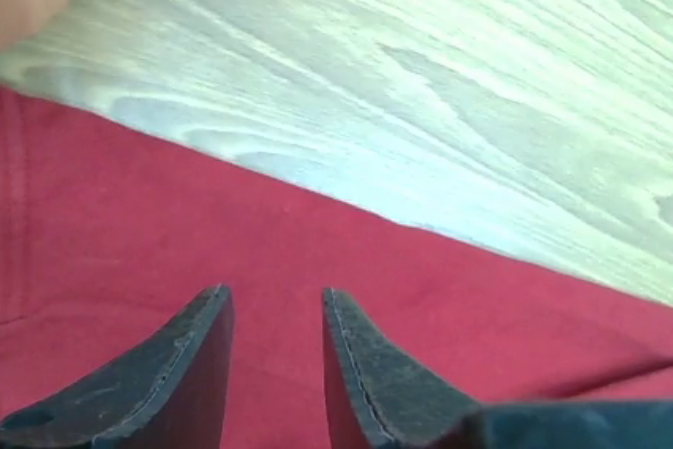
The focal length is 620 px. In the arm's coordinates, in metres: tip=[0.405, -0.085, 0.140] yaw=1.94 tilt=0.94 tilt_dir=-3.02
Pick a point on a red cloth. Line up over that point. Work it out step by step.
Red cloth: at (185, 241)
Spot straight below the gripper: (194, 275)
Offset right in the picture ≈ -0.004 m
Offset up in the picture ≈ 0.014 m
Picture right, in the arm's axes = (cos(yaw), sin(yaw)) = (cos(1.94), sin(1.94)) = (-0.361, 0.933)
Picture up, in the arm's axes = (-sin(yaw), cos(yaw)) = (-0.933, -0.361)
Move = offset right × picture right + offset up × picture up = -0.004 × (-0.361, 0.933) + 0.014 × (-0.933, -0.361) = (-0.012, -0.009) m
New position = tip + move = (0.405, -0.085) + (-0.012, -0.009) = (0.393, -0.094) m
Length of the move = √((-0.012)² + (-0.009)²) = 0.015 m
Lined up before the move (within 0.02 m)? 0.015 < 0.02, so yes
